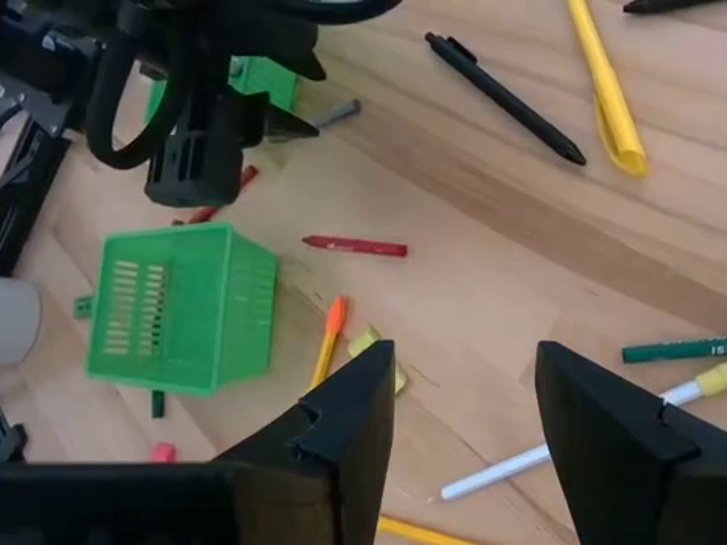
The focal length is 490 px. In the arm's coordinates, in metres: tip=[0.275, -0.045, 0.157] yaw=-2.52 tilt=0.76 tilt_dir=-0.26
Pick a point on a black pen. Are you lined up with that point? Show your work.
Black pen: at (450, 50)
Where the gripper would land if lowered straight down: (614, 369)
Gap right in the image ≈ -0.082 m
Gap up in the image ≈ 0.203 m
Image right, in the arm's axes = (cos(yaw), sin(yaw)) = (cos(-2.52), sin(-2.52)) = (-0.813, -0.582)
Image up, in the arm's axes = (-sin(yaw), cos(yaw)) = (0.582, -0.813)
Move = gap right × image right + gap up × image up = -0.082 × (-0.813, -0.582) + 0.203 × (0.582, -0.813) = (0.185, -0.117) m
New position = tip + move = (0.275, -0.045) + (0.185, -0.117) = (0.460, -0.162) m
Length of the move = √(0.185² + (-0.117)²) = 0.219 m
Lined up (within 0.02 m)? 0.219 ≥ 0.02, so no
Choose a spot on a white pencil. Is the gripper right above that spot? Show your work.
White pencil: at (717, 380)
Where the gripper would land if lowered straight down: (614, 369)
Gap right in the image ≈ 0.045 m
Gap up in the image ≈ -0.005 m
Image right, in the arm's axes = (cos(yaw), sin(yaw)) = (cos(-2.52), sin(-2.52)) = (-0.813, -0.582)
Image up, in the arm's axes = (-sin(yaw), cos(yaw)) = (0.582, -0.813)
Move = gap right × image right + gap up × image up = 0.045 × (-0.813, -0.582) + (-0.005) × (0.582, -0.813) = (-0.039, -0.022) m
New position = tip + move = (0.275, -0.045) + (-0.039, -0.022) = (0.236, -0.067) m
Length of the move = √((-0.039)² + (-0.022)²) = 0.045 m
Lined up (within 0.02 m)? 0.045 ≥ 0.02, so no
